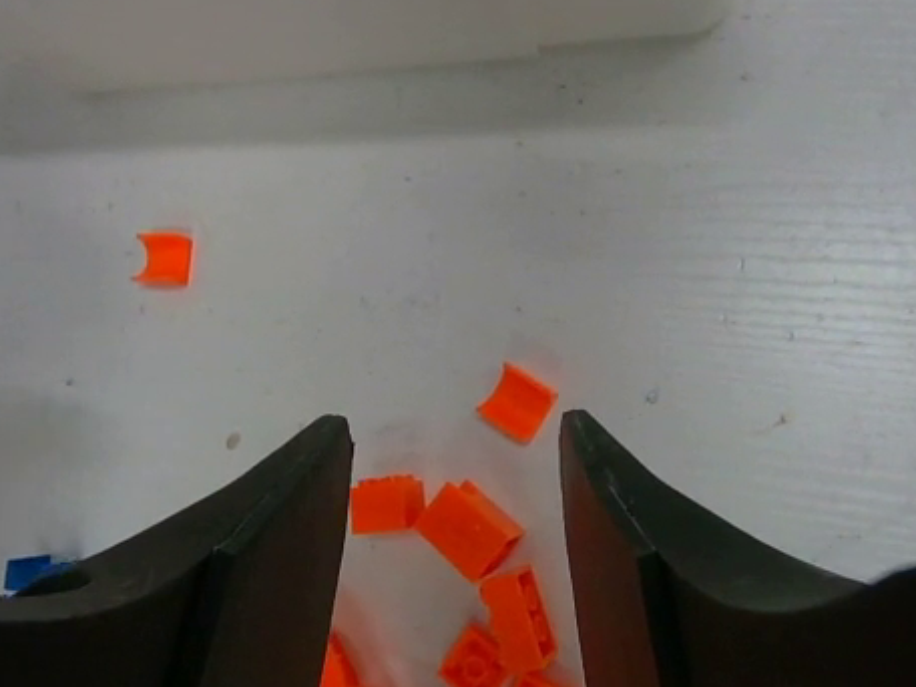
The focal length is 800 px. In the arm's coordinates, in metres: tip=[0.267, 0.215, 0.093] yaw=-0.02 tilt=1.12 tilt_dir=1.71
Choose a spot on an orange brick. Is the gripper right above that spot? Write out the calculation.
Orange brick: pixel (463, 523)
Where the gripper would land: (550, 452)
Offset right in the picture ~ -0.021 m
Offset up in the picture ~ -0.018 m
Picture right, in the arm's axes = (cos(yaw), sin(yaw)) = (cos(-0.02), sin(-0.02)) = (1.000, -0.020)
Picture up, in the arm's axes = (-sin(yaw), cos(yaw)) = (0.020, 1.000)
Move = offset right * picture right + offset up * picture up = -0.021 * (1.000, -0.020) + (-0.018) * (0.020, 1.000) = (-0.021, -0.018) m
Goal = tip + move = (0.267, 0.215) + (-0.021, -0.018) = (0.246, 0.197) m
Distance to move = sqrt((-0.021)**2 + (-0.018)**2) = 0.028 m
Lined up (within 0.02 m)? 0.028 >= 0.02, so no
